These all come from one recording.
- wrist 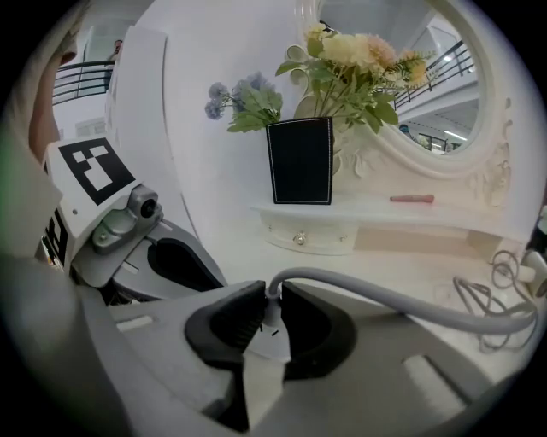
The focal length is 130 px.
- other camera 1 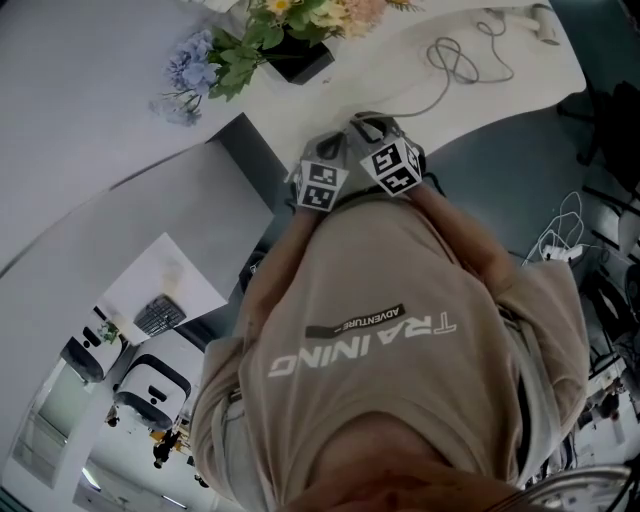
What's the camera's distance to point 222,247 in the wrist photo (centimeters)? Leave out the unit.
27.6

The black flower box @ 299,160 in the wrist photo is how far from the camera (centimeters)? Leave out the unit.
16.3

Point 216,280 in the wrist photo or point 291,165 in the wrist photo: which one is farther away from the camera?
point 291,165 in the wrist photo

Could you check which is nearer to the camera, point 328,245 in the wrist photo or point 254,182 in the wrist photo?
point 328,245 in the wrist photo

